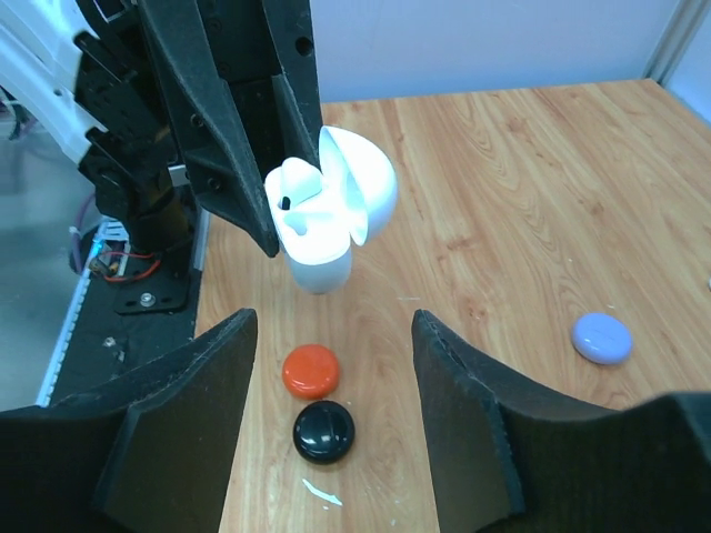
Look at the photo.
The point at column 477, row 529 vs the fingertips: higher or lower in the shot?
In the shot, the point at column 477, row 529 appears lower than the fingertips.
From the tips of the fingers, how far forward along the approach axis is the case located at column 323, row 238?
The case located at column 323, row 238: 10 mm.
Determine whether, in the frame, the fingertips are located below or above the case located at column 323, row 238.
The fingertips appear below the case located at column 323, row 238 in the frame.
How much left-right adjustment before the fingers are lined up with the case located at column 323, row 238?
2 mm to the left, approximately.
